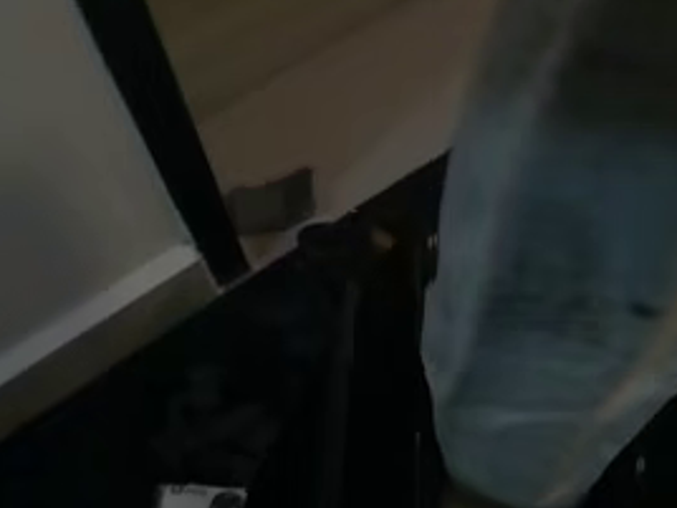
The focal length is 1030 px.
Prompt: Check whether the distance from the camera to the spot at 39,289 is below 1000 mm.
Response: Yep

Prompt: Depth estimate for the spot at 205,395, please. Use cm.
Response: I'd estimate 52.5 cm.

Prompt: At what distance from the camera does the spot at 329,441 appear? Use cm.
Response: Estimated at 7.3 cm.

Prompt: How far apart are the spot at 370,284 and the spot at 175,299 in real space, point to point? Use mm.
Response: That's roughly 472 mm.

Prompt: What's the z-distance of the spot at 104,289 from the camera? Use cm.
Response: Roughly 52.3 cm.

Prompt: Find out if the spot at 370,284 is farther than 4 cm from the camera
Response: Yep

